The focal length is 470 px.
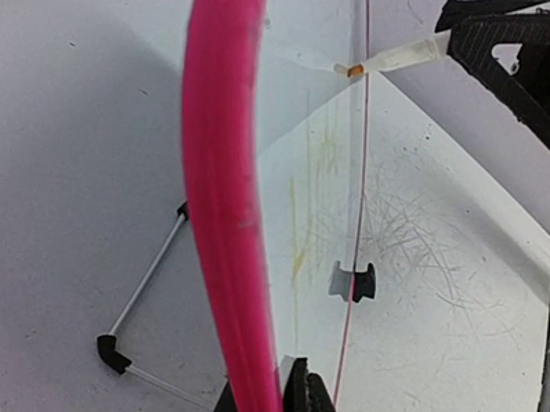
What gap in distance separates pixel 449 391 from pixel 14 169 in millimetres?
403

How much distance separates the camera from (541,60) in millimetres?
179

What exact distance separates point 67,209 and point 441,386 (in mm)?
342

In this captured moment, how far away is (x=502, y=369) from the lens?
43.5cm

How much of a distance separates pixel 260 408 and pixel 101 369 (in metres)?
0.225

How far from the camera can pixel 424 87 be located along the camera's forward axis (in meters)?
0.750

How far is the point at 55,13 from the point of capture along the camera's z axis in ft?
1.439

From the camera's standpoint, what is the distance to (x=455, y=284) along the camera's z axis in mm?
489

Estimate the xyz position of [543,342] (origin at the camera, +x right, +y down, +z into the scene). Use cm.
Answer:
(33.0, 17.7, 50.5)

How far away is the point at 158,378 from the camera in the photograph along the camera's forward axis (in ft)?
0.905

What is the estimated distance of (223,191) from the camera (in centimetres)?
5.0

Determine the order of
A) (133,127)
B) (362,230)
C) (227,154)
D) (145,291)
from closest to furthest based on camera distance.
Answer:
(227,154) < (145,291) < (133,127) < (362,230)

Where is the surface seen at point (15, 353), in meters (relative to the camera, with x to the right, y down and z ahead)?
(-0.149, 0.089, 0.238)

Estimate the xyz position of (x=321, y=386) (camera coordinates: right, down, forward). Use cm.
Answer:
(0.9, 3.6, 8.9)

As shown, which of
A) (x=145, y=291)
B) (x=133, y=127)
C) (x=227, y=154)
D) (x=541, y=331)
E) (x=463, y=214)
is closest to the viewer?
(x=227, y=154)

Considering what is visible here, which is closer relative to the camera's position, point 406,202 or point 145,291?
point 145,291

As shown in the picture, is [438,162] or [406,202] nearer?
[406,202]

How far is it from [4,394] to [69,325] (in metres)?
0.062

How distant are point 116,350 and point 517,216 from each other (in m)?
0.637

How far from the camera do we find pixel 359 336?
378 millimetres

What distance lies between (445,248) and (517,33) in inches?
15.72

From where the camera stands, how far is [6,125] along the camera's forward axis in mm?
327

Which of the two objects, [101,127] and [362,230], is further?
[362,230]
